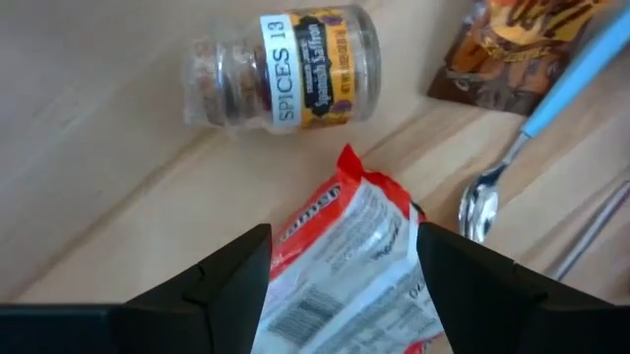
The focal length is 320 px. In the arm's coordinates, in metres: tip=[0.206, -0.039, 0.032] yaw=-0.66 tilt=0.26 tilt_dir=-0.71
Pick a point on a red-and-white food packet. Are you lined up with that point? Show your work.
Red-and-white food packet: at (345, 265)
Going straight down, the gripper lands at: (329, 209)
Error right in the image ≈ 0.006 m
Error up in the image ≈ -0.026 m
Image right, in the arm's axes = (cos(yaw), sin(yaw)) = (cos(-0.66), sin(-0.66)) = (0.790, -0.613)
Image up, in the arm's axes = (-sin(yaw), cos(yaw)) = (0.613, 0.790)
Move = error right × image right + error up × image up = 0.006 × (0.790, -0.613) + (-0.026) × (0.613, 0.790) = (-0.011, -0.024) m
New position = tip + move = (0.206, -0.039) + (-0.011, -0.024) = (0.195, -0.063) m
Distance to move = √((-0.011)² + (-0.024)²) = 0.026 m
Lined up (within 0.02 m)? 0.026 ≥ 0.02, so no
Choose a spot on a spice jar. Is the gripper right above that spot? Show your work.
Spice jar: at (286, 67)
Going straight down, the gripper lands at: (329, 209)
Error right in the image ≈ -0.017 m
Error up in the image ≈ 0.055 m
Image right, in the arm's axes = (cos(yaw), sin(yaw)) = (cos(-0.66), sin(-0.66)) = (0.790, -0.613)
Image up, in the arm's axes = (-sin(yaw), cos(yaw)) = (0.613, 0.790)
Move = error right × image right + error up × image up = -0.017 × (0.790, -0.613) + 0.055 × (0.613, 0.790) = (0.020, 0.054) m
New position = tip + move = (0.206, -0.039) + (0.020, 0.054) = (0.226, 0.015) m
Distance to move = √(0.020² + 0.054²) = 0.058 m
Lined up (within 0.02 m)? 0.058 ≥ 0.02, so no
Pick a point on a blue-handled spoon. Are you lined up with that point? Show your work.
Blue-handled spoon: at (547, 110)
Going straight down, the gripper lands at: (329, 209)
Error right in the image ≈ 0.122 m
Error up in the image ≈ 0.032 m
Image right, in the arm's axes = (cos(yaw), sin(yaw)) = (cos(-0.66), sin(-0.66)) = (0.790, -0.613)
Image up, in the arm's axes = (-sin(yaw), cos(yaw)) = (0.613, 0.790)
Move = error right × image right + error up × image up = 0.122 × (0.790, -0.613) + 0.032 × (0.613, 0.790) = (0.116, -0.050) m
New position = tip + move = (0.206, -0.039) + (0.116, -0.050) = (0.322, -0.089) m
Distance to move = √(0.116² + (-0.050)²) = 0.126 m
Lined up (within 0.02 m)? 0.126 ≥ 0.02, so no
